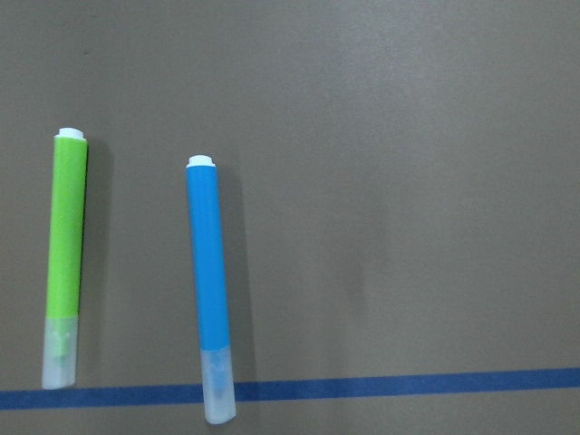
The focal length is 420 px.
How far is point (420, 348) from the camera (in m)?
0.197
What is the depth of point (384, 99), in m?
0.202
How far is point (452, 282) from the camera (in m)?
0.198
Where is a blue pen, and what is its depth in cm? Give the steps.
Pixel: (212, 325)
Edge pixels: (195, 290), (224, 288)
Size in the image = sqrt((224 - 195)^2 + (290 - 288)^2) = 29 px
Actual size ≈ 1.3 cm
Distance from the camera = focal length * actual size / size in the image = 420 * 1.3 / 29 = 18.8 cm
